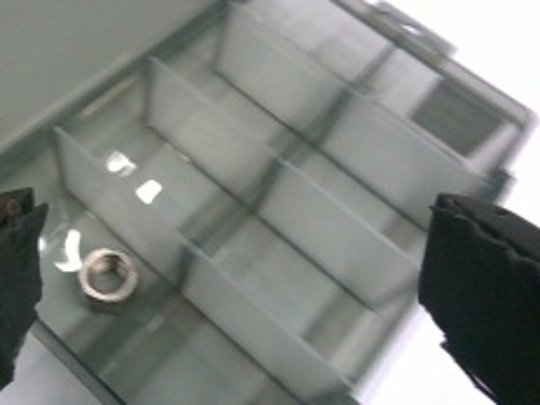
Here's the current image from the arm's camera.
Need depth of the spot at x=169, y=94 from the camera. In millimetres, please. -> 198
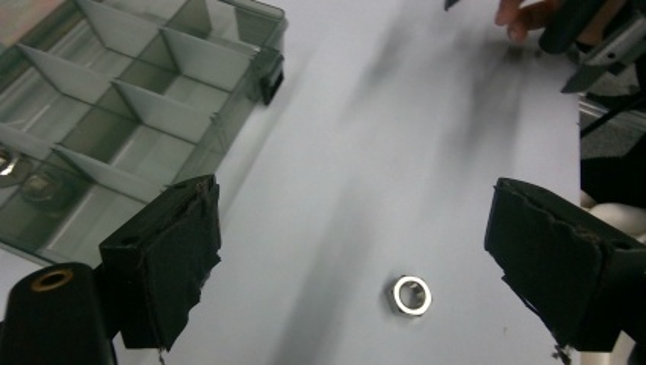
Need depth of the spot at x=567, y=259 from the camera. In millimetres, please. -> 68
